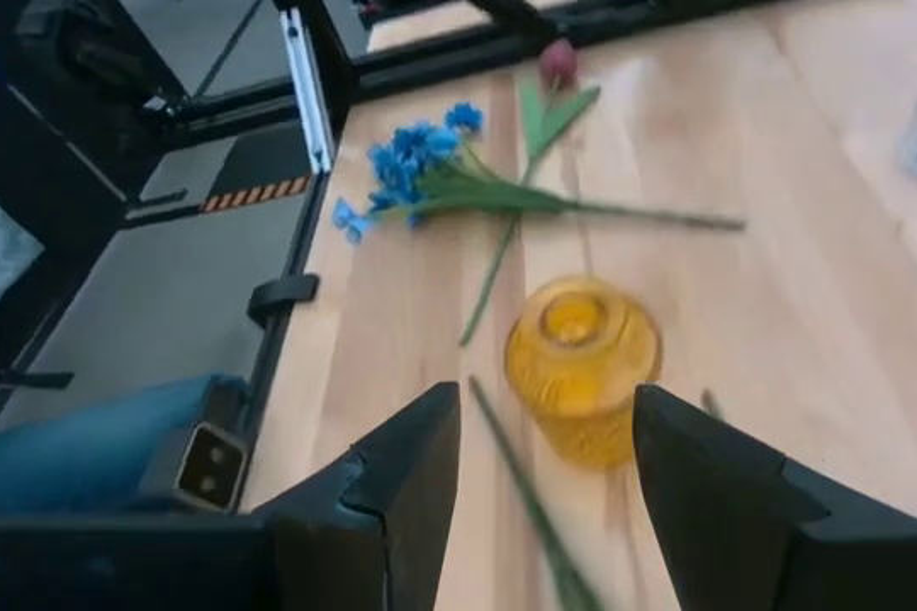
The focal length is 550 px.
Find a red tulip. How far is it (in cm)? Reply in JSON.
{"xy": [557, 61], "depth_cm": 50.2}
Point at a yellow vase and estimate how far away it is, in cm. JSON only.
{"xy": [585, 345], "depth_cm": 22.7}
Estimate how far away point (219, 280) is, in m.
1.804
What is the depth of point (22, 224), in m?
1.837
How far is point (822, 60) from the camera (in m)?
0.449
